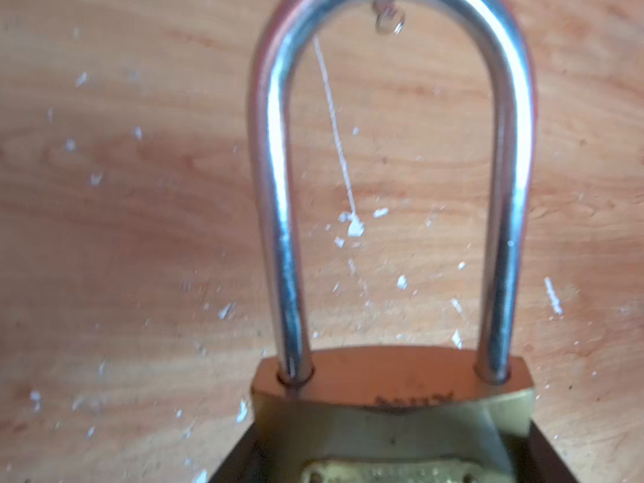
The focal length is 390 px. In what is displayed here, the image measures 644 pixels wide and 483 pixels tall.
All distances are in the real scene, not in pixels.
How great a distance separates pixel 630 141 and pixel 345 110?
0.343m

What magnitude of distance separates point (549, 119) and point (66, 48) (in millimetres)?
354

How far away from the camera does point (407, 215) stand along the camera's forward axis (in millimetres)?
250

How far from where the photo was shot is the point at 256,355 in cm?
20.3

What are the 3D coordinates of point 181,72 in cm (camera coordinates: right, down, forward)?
(-7.3, -8.5, 21.9)

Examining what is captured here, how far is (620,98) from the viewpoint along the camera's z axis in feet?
1.243

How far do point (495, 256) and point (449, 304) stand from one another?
0.633ft

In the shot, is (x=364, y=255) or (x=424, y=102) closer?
(x=364, y=255)

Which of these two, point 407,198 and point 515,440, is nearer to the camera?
point 515,440

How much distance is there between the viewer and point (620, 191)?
34.3cm

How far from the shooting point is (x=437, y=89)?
283 mm

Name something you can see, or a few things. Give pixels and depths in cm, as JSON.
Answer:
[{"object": "brass padlock", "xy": [391, 460], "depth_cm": 7.7}]

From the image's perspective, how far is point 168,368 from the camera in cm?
19.0

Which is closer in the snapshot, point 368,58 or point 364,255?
point 364,255

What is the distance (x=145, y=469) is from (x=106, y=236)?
0.309 feet

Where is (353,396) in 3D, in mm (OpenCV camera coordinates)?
(7, 27, 76)

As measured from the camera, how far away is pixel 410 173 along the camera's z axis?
0.257 metres

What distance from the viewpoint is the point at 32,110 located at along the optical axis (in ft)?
0.636
